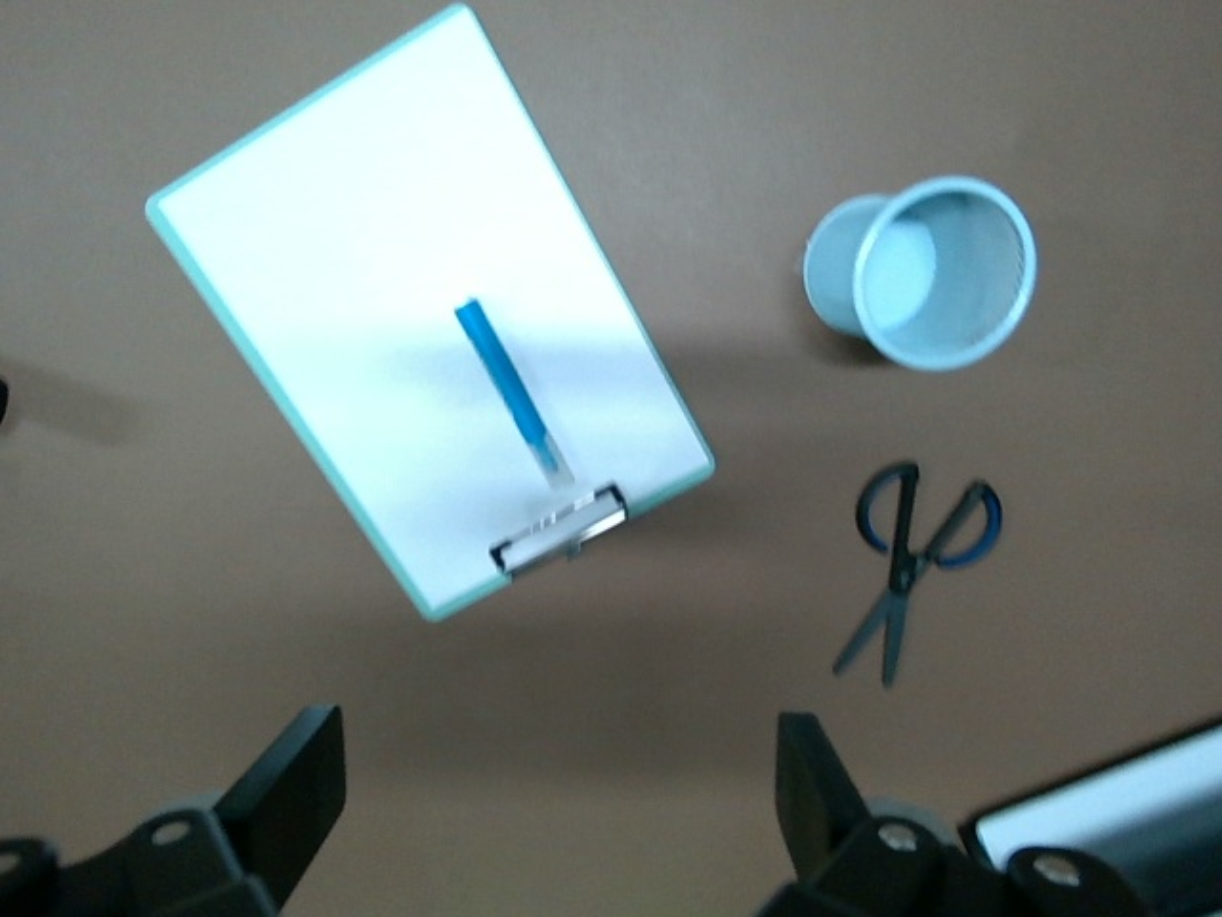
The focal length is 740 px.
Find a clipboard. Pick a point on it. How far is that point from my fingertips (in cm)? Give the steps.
Where the fingertips would meet: at (566, 731), depth ~ 16.4 cm
Clipboard: at (405, 195), depth ~ 43.0 cm
Forward = object depth - fingertip depth = 43.0 - 16.4 = 26.6 cm
Right of the fingertips ~ -11.2 cm
Down from the fingertips ~ -21.5 cm
Distance = sqrt(forward**2 + right**2 + down**2) = sqrt(26.6**2 + (-11.2)**2 + (-21.5)**2) = 36.0 cm
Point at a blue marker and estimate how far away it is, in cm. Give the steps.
Position in the image: (472, 319)
Edges: (465, 305), (564, 484)
Span in pixels = sqrt((564 - 465)**2 + (484 - 305)**2) = 205 px
Physical span ~ 12.7 cm
Depth = focal length * physical span / span in pixels = 740 * 12.7 / 205 = 45.8 cm
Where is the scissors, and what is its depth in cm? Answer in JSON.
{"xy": [909, 564], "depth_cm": 49.9}
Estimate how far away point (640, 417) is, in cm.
46.8
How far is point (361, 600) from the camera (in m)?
0.498
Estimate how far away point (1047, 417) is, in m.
0.476
